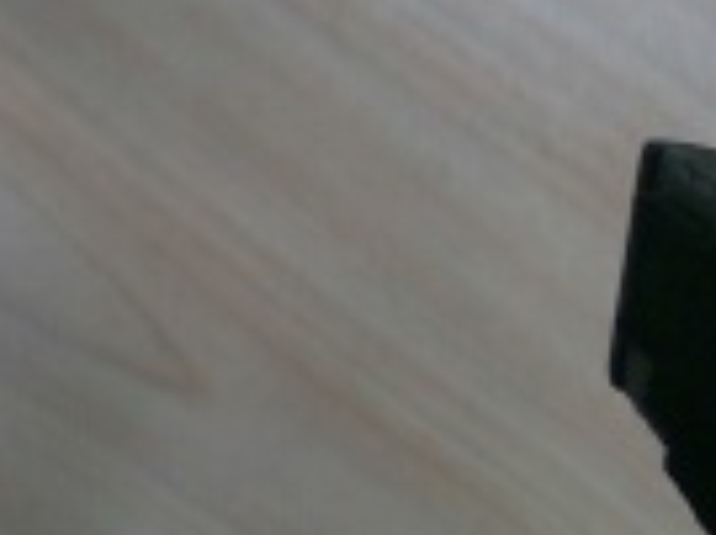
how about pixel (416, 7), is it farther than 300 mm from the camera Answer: No.
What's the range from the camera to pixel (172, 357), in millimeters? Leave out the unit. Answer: 157
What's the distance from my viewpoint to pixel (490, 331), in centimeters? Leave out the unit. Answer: 16.5
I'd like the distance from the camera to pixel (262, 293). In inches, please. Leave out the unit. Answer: 6.2
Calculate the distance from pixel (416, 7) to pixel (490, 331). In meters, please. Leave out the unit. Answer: 0.046
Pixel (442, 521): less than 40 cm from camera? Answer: Yes.
